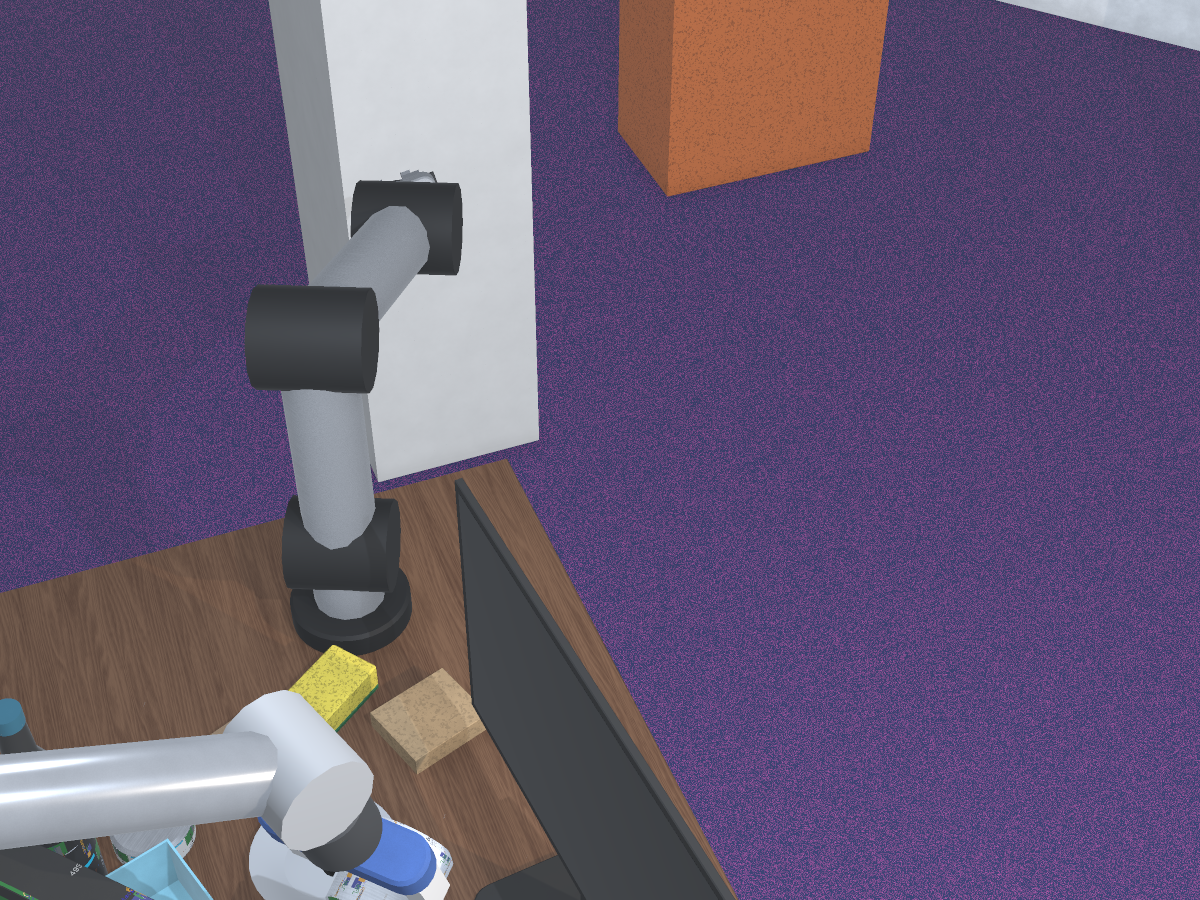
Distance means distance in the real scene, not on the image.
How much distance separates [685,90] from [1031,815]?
1788 millimetres

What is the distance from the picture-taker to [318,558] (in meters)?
1.862

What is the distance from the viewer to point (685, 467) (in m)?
3.156

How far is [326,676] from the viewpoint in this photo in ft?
6.148

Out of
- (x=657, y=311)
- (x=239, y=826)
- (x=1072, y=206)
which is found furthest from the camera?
(x=1072, y=206)

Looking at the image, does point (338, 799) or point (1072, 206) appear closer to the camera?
point (338, 799)

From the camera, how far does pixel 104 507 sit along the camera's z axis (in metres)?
3.071

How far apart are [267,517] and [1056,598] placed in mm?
1422

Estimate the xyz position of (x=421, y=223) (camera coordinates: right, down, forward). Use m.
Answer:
(-0.206, -0.261, 1.917)

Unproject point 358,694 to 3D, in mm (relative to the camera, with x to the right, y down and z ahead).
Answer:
(-272, 275, 1873)

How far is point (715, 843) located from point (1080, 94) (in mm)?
2427

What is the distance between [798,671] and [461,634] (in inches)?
38.21

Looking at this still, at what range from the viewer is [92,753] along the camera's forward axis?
3.343 feet

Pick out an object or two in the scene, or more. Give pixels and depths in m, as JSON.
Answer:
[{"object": "box", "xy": [428, 720], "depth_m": 1.844}]

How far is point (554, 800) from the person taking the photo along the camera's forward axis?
1581 millimetres

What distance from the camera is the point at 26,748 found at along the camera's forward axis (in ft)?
5.012

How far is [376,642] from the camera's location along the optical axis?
1.938 metres

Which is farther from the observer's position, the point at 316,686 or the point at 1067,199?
the point at 1067,199
